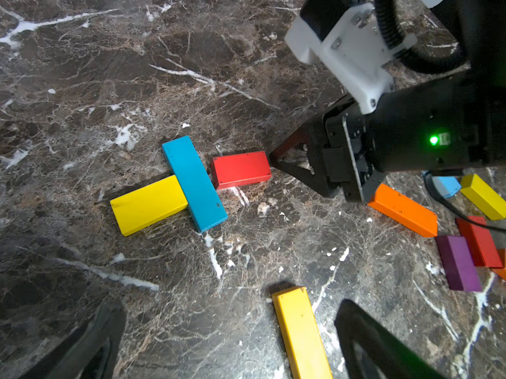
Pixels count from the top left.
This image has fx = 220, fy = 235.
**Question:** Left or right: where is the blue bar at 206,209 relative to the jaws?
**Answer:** left

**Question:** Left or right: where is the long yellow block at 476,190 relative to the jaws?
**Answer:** right

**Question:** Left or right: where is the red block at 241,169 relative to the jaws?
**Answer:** right

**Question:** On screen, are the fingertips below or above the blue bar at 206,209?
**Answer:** below

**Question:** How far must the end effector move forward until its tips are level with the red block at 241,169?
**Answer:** roughly 14.6cm

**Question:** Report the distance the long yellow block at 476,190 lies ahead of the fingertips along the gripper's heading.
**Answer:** roughly 20.6cm

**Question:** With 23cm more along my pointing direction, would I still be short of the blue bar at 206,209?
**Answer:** no

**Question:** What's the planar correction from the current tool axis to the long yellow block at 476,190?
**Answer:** right: 35.3cm; down: 5.4cm

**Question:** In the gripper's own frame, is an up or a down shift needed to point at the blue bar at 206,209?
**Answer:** down

